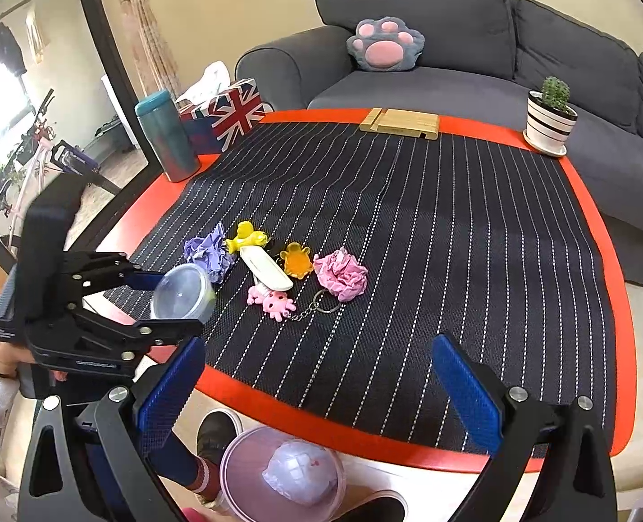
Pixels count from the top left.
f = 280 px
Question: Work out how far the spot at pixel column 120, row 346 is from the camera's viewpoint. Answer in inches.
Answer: 5.6 inches.

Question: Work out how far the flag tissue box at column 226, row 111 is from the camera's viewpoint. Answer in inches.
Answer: 16.9 inches.

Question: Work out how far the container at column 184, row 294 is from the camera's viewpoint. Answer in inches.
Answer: 8.5 inches.

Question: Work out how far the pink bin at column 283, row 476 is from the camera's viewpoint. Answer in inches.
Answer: 18.3 inches.

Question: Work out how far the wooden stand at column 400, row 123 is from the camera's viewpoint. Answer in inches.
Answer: 15.4 inches.

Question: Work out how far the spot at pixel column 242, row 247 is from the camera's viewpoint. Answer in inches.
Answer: 10.1 inches.

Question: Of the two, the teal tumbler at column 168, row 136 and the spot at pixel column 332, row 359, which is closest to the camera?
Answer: The spot at pixel column 332, row 359.

